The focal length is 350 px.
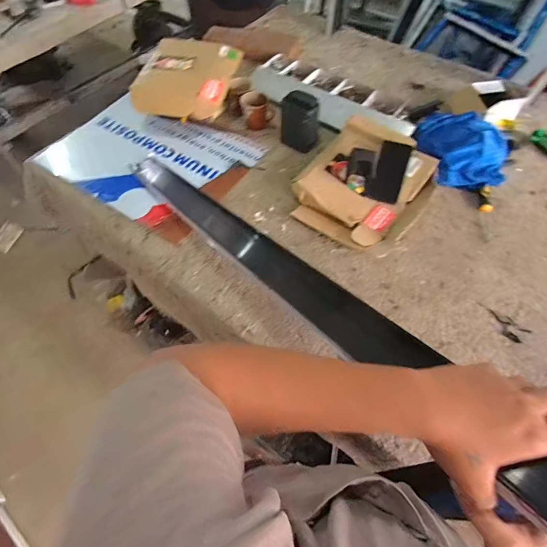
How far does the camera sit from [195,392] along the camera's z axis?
266 millimetres

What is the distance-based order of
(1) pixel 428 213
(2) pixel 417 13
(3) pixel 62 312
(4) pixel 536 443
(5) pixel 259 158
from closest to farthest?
(4) pixel 536 443, (1) pixel 428 213, (5) pixel 259 158, (3) pixel 62 312, (2) pixel 417 13

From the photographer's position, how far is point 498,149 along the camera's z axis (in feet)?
2.912

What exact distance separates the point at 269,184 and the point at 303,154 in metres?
0.135

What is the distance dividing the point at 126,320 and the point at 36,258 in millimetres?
760

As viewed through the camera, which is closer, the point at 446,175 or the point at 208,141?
the point at 446,175

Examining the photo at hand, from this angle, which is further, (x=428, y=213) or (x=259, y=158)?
(x=259, y=158)

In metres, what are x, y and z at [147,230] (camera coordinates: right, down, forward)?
(-0.312, -0.107, 0.849)

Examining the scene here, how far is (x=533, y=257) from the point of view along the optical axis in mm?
823

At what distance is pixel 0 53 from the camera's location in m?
1.243

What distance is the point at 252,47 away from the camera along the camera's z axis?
1230 mm

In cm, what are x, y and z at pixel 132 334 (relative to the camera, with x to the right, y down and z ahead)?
(-58.9, 25.3, 145.4)

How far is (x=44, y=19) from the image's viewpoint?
131.7cm

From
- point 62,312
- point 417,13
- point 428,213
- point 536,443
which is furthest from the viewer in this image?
point 417,13

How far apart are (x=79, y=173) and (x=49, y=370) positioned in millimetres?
929

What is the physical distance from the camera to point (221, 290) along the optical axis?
767 mm

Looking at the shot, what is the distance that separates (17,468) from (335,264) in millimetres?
1414

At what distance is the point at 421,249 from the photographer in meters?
0.827

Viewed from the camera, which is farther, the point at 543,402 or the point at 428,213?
the point at 428,213

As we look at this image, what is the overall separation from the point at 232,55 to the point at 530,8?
1.800m

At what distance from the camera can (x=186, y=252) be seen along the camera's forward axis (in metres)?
0.826

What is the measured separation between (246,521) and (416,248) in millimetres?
763

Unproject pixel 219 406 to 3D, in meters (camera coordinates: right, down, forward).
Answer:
(-0.042, 0.101, 0.270)
